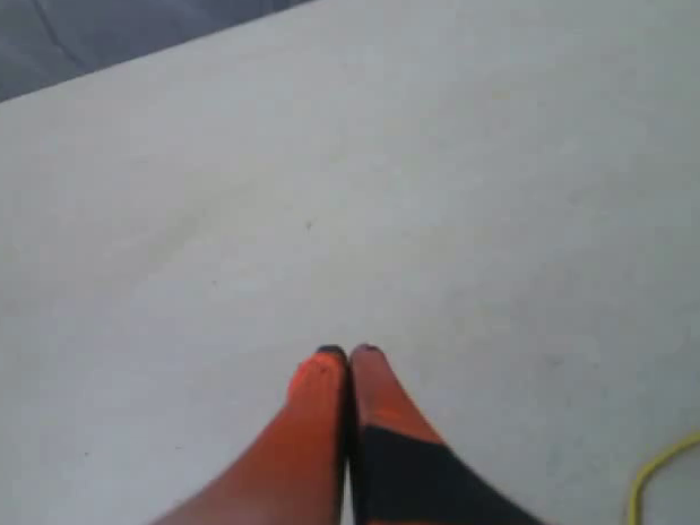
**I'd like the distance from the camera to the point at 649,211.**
Approx. 39.4cm.

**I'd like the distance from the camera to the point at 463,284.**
Approx. 39.3cm.

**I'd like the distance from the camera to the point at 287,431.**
Approx. 8.2cm.

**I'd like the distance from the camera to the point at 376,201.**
Approx. 42.9cm.

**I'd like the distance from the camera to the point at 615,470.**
Approx. 33.6cm.

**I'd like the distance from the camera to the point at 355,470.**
Approx. 9.9cm.

